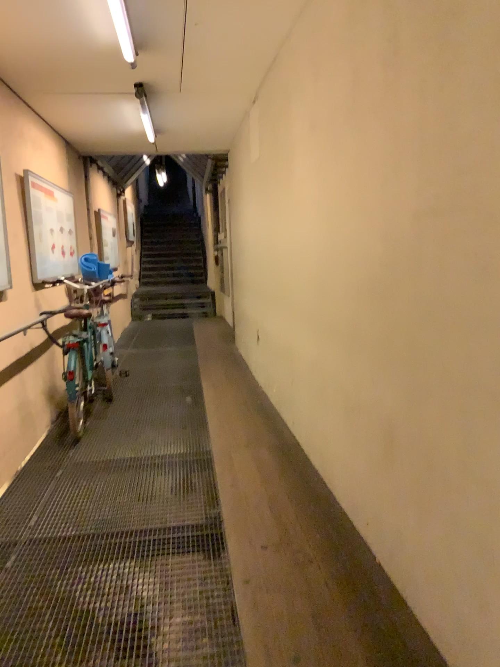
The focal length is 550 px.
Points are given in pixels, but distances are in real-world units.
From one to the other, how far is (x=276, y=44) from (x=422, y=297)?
241 cm

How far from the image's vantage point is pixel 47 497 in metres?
3.05

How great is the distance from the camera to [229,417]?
447cm

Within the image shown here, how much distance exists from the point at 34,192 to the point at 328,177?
2816 mm

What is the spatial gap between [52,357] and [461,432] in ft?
11.6

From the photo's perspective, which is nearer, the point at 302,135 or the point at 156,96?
the point at 302,135

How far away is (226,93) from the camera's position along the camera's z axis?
4.36 m

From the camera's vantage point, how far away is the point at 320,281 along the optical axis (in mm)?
2979

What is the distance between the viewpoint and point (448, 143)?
155cm

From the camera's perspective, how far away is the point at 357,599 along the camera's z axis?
2070 mm

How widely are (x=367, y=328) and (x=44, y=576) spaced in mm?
1687

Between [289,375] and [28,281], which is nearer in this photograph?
[289,375]

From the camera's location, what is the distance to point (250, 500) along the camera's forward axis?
292 centimetres

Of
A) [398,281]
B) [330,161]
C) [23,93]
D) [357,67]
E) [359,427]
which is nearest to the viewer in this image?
[398,281]

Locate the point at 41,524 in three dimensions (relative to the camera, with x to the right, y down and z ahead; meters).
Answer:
(-1.03, 0.99, 2.76)

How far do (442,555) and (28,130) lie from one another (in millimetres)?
4341

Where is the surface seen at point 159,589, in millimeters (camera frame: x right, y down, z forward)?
(-354, 1032, 2178)

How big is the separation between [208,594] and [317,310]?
1.55 metres

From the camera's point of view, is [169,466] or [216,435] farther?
[216,435]

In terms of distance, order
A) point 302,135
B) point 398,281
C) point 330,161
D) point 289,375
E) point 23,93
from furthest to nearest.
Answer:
point 23,93
point 289,375
point 302,135
point 330,161
point 398,281

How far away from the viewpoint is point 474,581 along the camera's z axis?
4.95 feet

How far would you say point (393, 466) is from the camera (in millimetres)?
2064

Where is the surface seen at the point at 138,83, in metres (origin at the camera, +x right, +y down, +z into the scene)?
(-0.80, -1.75, 3.99)
